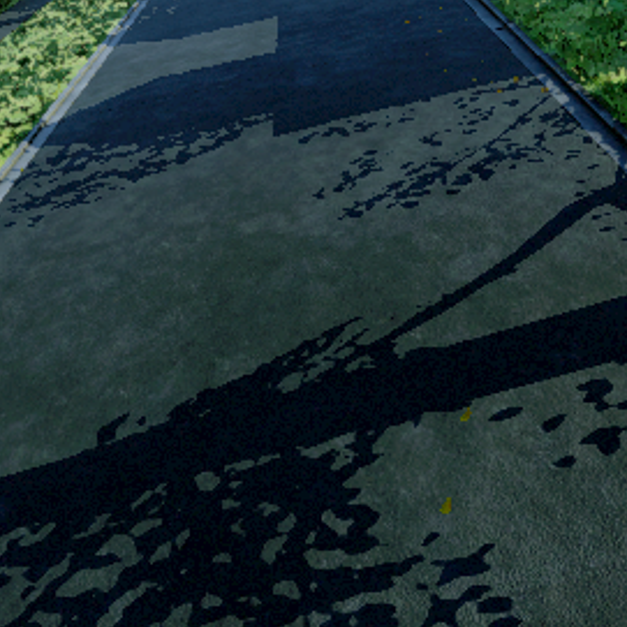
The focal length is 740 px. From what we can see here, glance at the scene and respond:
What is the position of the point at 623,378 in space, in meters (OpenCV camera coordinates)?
(1.86, 0.35, 4.50)

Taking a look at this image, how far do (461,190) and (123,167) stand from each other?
4.29 m

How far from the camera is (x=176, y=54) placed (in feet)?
41.3

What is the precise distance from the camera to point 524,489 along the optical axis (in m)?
4.08

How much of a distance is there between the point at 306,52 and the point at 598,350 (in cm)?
794

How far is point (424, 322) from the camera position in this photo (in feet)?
17.4

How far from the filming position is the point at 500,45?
9.61m

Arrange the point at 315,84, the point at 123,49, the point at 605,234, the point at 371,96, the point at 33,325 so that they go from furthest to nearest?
the point at 123,49 > the point at 315,84 > the point at 371,96 > the point at 33,325 > the point at 605,234

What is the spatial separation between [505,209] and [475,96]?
2.67m

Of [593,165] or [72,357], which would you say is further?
[593,165]

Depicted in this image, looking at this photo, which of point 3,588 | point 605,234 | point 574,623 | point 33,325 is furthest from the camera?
point 33,325

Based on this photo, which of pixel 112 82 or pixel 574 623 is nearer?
pixel 574 623

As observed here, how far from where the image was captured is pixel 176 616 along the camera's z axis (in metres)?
3.99

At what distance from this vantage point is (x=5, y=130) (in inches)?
423

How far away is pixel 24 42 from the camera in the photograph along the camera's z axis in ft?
50.5

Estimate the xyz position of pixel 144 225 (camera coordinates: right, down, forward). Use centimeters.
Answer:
(-169, -93, 748)

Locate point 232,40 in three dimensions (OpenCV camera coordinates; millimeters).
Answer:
(-1437, -4880, 12561)

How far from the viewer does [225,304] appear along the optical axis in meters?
6.04

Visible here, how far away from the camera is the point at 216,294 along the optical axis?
6180 mm

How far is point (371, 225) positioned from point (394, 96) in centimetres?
307

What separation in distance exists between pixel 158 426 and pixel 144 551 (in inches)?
36.9

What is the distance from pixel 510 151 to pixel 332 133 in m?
2.20

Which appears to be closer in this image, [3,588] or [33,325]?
[3,588]
